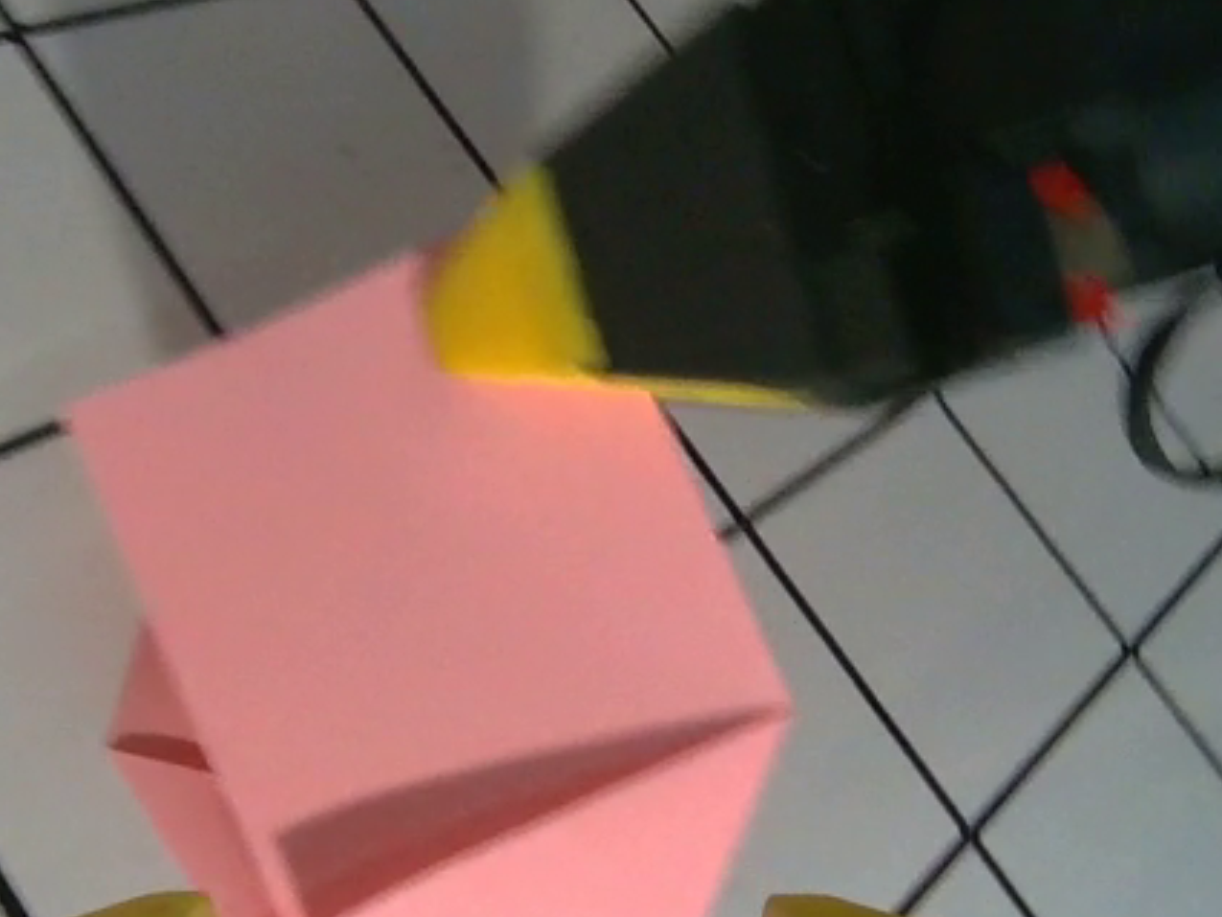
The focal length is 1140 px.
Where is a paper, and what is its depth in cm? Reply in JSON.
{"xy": [452, 714], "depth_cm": 19.2}
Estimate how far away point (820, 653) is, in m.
0.300
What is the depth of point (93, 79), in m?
0.282
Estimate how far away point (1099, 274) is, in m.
0.140
